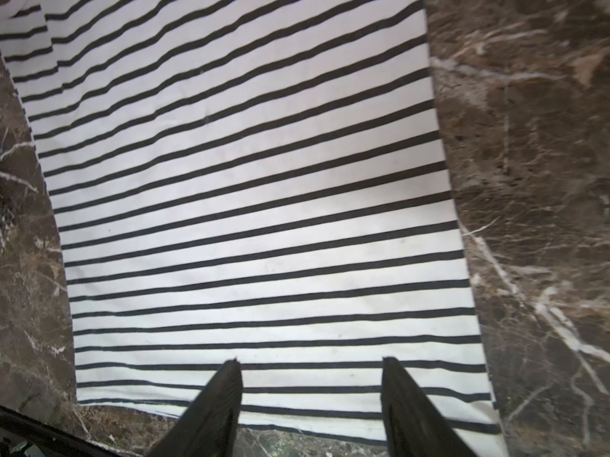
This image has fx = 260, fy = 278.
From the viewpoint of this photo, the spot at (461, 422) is 18 centimeters away.
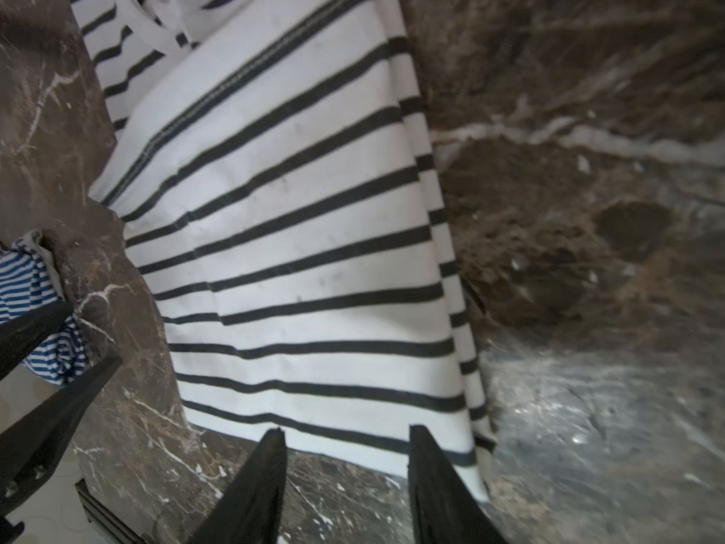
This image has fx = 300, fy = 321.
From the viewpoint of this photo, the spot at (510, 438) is 13 centimeters away.
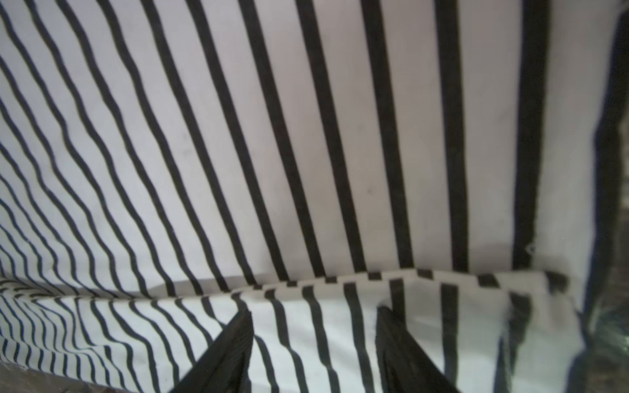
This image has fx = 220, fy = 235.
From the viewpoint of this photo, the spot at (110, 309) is 15 centimeters away.
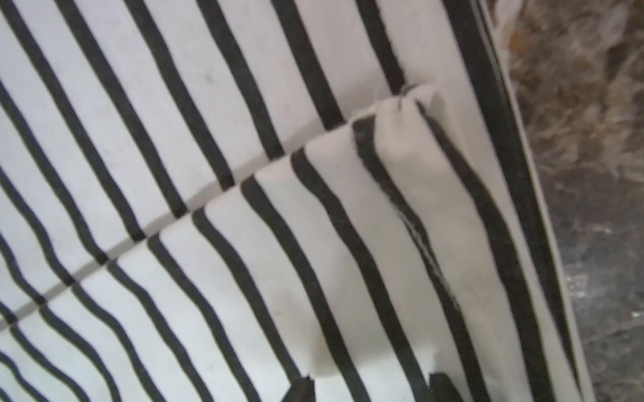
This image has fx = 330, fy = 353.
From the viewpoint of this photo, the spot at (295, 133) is 9 centimeters away.
